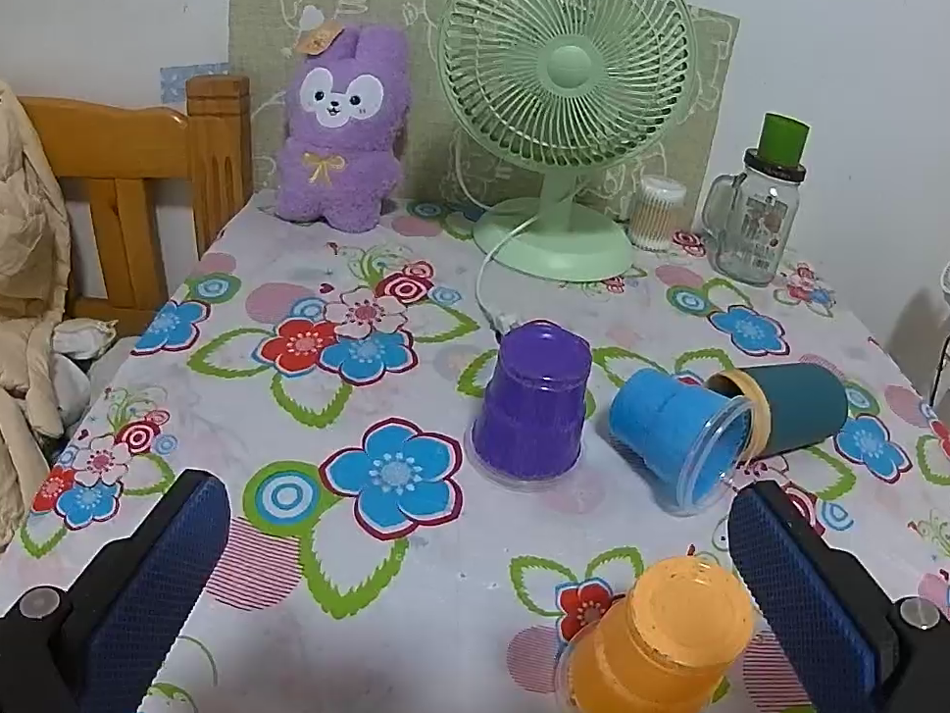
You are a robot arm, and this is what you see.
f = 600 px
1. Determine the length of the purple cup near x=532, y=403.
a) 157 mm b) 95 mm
b
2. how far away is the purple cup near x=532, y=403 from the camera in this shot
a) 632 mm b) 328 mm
b
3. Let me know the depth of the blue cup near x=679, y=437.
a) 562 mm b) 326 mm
b
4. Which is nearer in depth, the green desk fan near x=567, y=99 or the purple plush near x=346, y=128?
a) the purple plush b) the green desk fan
b
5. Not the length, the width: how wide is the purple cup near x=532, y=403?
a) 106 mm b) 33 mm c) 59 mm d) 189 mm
c
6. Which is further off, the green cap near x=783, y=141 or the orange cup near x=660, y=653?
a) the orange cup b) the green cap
b
